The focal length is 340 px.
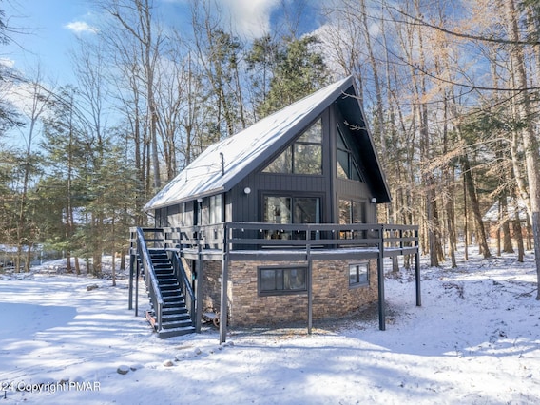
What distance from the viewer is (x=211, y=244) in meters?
10.8

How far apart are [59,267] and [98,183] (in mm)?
9565

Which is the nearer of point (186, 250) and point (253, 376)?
point (253, 376)

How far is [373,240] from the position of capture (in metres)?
9.94

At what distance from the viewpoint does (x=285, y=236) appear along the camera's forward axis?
1107cm

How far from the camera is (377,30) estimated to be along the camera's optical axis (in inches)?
751

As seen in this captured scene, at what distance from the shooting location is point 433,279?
1620 cm

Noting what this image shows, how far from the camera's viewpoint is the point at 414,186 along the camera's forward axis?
18898 mm

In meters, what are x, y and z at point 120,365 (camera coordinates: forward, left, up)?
(7.50, 3.20, -3.49)

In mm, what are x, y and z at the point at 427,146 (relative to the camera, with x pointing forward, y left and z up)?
(18471, -8611, 3040)

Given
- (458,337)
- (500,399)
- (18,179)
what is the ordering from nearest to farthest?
1. (500,399)
2. (458,337)
3. (18,179)

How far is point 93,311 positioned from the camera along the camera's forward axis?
13265 millimetres

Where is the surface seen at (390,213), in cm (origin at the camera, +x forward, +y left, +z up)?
(2000, -710, -64)

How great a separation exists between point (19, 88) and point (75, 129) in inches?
158

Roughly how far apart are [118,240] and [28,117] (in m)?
13.6

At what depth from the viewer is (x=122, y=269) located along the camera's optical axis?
2573 centimetres

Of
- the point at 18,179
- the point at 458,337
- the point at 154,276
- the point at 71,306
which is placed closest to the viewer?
the point at 458,337

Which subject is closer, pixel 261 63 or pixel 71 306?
pixel 71 306

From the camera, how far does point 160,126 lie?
26.2m

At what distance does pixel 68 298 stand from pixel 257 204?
35.4 feet

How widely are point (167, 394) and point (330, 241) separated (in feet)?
17.7

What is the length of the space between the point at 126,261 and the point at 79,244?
9687 mm

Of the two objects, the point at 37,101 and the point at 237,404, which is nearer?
the point at 237,404
